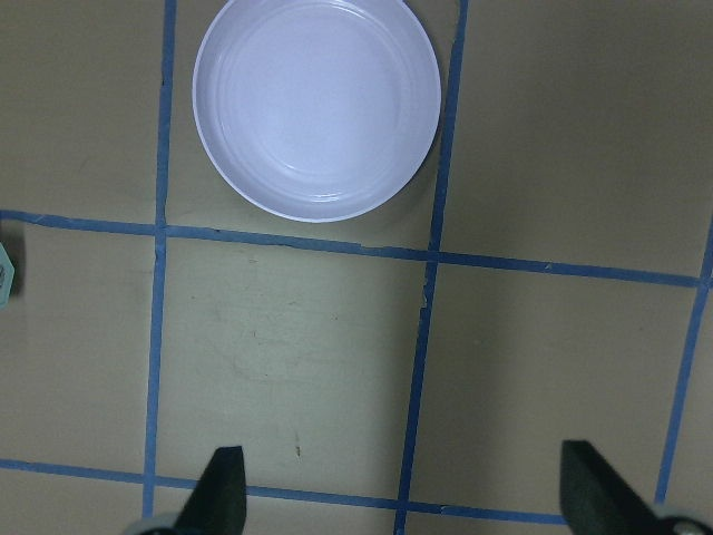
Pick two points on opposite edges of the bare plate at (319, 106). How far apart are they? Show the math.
True size ≈ 20.4 cm
Edges: (194, 111), (440, 111)
Size in pixels = 440 - 194 = 246 px
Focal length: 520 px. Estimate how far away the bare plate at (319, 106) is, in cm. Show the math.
Depth = focal length · true size / size in pixels = 520 · 20.4 / 246 = 43.1 cm
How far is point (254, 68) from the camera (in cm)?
43.5
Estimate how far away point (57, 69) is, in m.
0.44
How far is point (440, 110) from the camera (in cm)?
44.1
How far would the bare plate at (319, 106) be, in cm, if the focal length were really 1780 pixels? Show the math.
Depth = focal length · true size / size in pixels = 1780 · 20.4 / 246 = 147.6 cm
